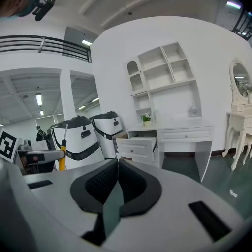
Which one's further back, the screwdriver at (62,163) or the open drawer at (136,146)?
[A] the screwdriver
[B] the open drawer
B
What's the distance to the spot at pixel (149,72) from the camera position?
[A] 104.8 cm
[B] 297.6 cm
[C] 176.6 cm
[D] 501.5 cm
A
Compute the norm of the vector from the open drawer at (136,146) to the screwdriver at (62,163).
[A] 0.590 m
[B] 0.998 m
A
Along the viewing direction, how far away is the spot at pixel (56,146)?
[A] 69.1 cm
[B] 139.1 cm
A
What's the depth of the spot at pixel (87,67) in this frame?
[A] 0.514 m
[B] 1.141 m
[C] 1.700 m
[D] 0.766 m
C
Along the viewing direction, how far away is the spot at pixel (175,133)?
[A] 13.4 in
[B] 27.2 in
B
